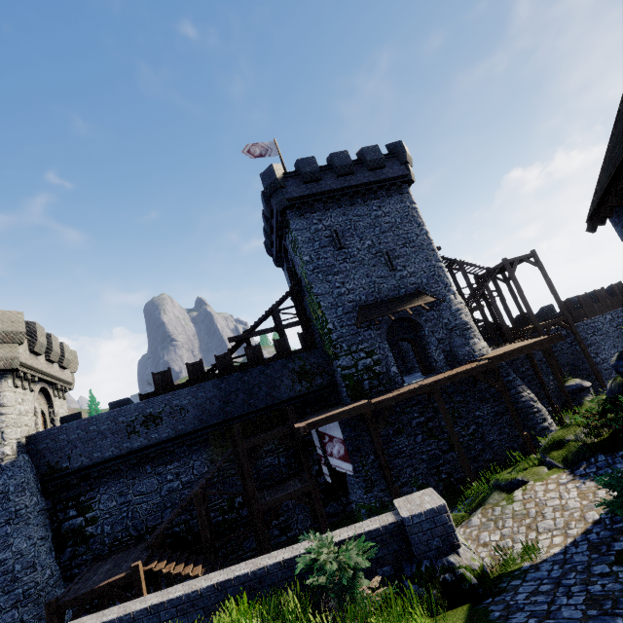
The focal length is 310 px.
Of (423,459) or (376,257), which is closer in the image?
(423,459)

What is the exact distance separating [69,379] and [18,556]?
13590 millimetres

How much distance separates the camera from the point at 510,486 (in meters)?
10.8

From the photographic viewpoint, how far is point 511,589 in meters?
5.85

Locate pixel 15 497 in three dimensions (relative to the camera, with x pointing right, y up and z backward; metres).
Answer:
(-14.13, -8.89, -14.85)

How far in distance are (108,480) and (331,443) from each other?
12935 mm

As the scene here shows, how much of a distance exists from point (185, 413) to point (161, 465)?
10.4 feet

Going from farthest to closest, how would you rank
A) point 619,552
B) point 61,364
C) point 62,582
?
point 61,364 → point 62,582 → point 619,552

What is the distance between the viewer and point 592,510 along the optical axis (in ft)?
26.2

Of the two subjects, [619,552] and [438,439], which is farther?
[438,439]

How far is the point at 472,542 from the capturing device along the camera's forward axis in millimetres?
9227

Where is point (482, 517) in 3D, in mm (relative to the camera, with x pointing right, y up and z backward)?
(5489, -6615, -10008)

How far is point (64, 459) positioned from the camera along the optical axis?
17.1 metres

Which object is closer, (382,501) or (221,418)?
(382,501)

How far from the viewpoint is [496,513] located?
983 cm

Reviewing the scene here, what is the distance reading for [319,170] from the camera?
72.8 feet

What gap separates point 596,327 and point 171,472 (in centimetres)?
3465

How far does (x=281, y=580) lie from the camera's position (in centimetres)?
669

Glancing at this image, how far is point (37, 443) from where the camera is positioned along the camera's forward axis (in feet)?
55.9

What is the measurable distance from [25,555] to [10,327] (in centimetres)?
1097

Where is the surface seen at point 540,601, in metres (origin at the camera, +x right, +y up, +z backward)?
(3.69, -4.66, -5.02)

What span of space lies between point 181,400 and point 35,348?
30.1 ft

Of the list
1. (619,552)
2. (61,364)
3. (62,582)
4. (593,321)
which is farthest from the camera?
(593,321)
